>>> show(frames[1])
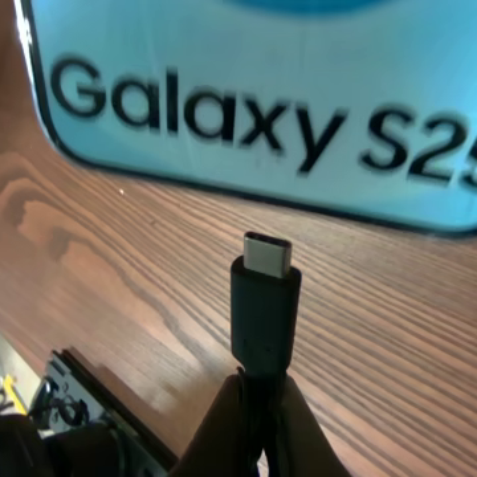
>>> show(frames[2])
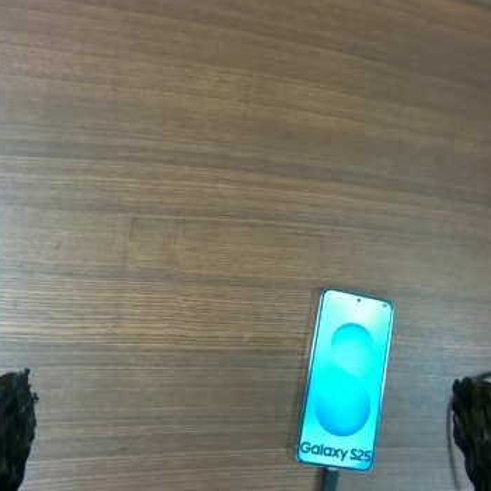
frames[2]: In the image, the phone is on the right.
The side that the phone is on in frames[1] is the right.
